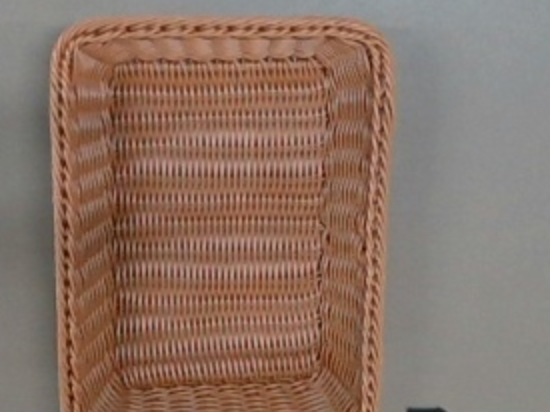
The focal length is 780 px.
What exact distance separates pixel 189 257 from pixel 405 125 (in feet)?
0.669

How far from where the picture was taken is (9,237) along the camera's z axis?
2.036 feet

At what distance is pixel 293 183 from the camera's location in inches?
24.51

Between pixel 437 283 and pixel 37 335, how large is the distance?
1.101ft

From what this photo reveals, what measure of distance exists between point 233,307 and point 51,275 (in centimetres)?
15.1

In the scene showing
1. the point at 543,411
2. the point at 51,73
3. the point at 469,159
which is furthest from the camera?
the point at 543,411

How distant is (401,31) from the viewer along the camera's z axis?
1.990ft

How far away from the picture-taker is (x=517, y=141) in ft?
2.089

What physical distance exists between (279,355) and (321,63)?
24.5 cm

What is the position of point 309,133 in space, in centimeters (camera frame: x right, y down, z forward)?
(2.6, -5.9, 61.3)

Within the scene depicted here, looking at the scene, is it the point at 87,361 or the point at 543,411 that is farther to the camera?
the point at 543,411

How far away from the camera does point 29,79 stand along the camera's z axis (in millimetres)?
591

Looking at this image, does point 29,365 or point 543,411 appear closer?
point 29,365

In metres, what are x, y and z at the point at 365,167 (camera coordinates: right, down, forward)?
(0.066, -0.030, 0.579)

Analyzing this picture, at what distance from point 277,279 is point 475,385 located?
0.199 meters

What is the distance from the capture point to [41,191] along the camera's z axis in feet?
2.013

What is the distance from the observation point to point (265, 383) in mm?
666

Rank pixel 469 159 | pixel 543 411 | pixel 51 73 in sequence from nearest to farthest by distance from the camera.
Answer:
pixel 51 73 < pixel 469 159 < pixel 543 411

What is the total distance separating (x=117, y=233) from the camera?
620 mm

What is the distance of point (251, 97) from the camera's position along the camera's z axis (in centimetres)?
60.2

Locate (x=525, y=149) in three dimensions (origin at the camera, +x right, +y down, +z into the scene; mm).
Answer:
(202, -47, 639)

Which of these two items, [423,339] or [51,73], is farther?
[423,339]

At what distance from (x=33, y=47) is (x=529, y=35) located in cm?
39.1
